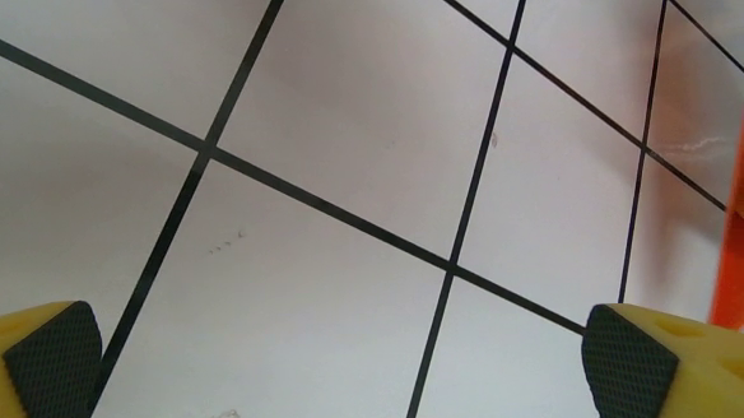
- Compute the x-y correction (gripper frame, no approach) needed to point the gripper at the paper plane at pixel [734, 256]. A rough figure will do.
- Right: 9 in and down: 4 in.
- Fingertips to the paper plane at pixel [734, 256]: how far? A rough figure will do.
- About 11 in.
